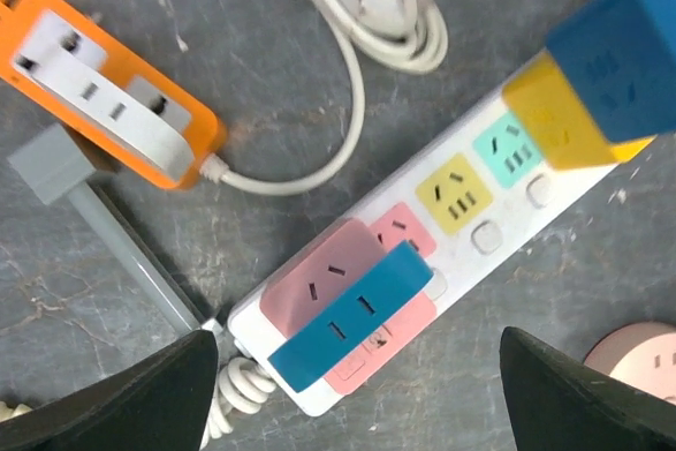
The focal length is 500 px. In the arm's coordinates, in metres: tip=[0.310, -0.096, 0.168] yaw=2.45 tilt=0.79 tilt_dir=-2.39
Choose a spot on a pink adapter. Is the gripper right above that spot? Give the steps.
Pink adapter: pixel (327, 269)
Spot straight below the gripper: (351, 331)
Error right in the picture ≈ -0.004 m
Error up in the picture ≈ 0.016 m
Picture right, in the arm's axes = (cos(yaw), sin(yaw)) = (cos(2.45), sin(2.45)) = (-0.770, 0.638)
Picture up, in the arm's axes = (-sin(yaw), cos(yaw)) = (-0.638, -0.770)
Move = error right * picture right + error up * picture up = -0.004 * (-0.770, 0.638) + 0.016 * (-0.638, -0.770) = (-0.007, -0.015) m
New position = tip + move = (0.310, -0.096) + (-0.007, -0.015) = (0.303, -0.111) m
Distance to move = sqrt((-0.007)^2 + (-0.015)^2) = 0.017 m
Lined up (within 0.02 m)? 0.017 < 0.02, so yes
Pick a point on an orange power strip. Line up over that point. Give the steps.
Orange power strip: pixel (75, 87)
Spot straight below the gripper: (351, 331)
Error right in the picture ≈ -0.102 m
Error up in the picture ≈ 0.089 m
Picture right, in the arm's axes = (cos(yaw), sin(yaw)) = (cos(2.45), sin(2.45)) = (-0.770, 0.638)
Picture up, in the arm's axes = (-sin(yaw), cos(yaw)) = (-0.638, -0.770)
Move = error right * picture right + error up * picture up = -0.102 * (-0.770, 0.638) + 0.089 * (-0.638, -0.770) = (0.022, -0.134) m
New position = tip + move = (0.310, -0.096) + (0.022, -0.134) = (0.332, -0.230) m
Distance to move = sqrt(0.022^2 + (-0.134)^2) = 0.136 m
Lined up to begin with (within 0.02 m)? 0.136 >= 0.02, so no
